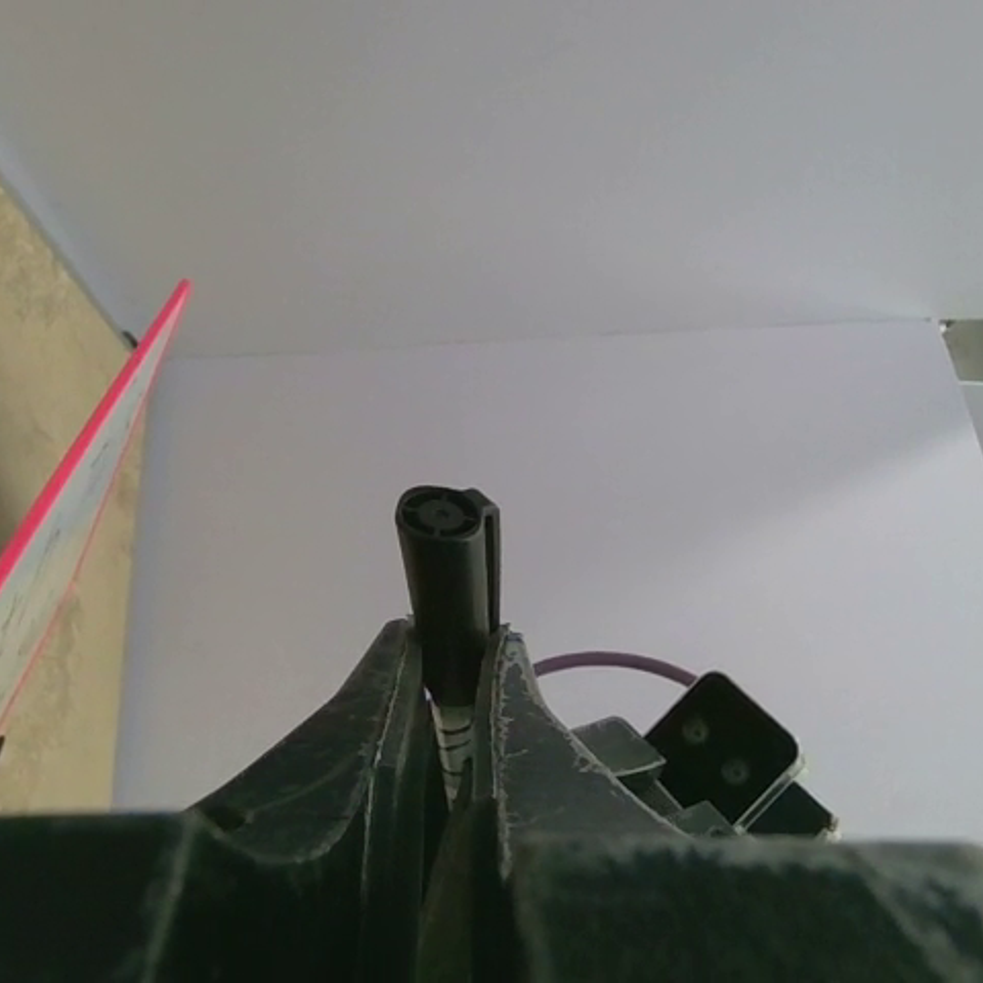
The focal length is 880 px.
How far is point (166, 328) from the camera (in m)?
0.516
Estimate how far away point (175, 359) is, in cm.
100.7
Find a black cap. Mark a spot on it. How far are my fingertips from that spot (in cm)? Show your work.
Where the fingertips would meet: at (455, 644), depth ≈ 14.8 cm
Black cap: at (447, 558), depth ≈ 11.8 cm
Forward = object depth - fingertip depth = 11.8 - 14.8 = -3.0 cm
Right of the fingertips ≈ 0.1 cm
Down from the fingertips ≈ -1.6 cm
Total distance = sqrt(forward^2 + right^2 + down^2) = sqrt((-3.0)^2 + 0.1^2 + (-1.6)^2) = 3.4 cm
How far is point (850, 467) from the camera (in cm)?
95.7
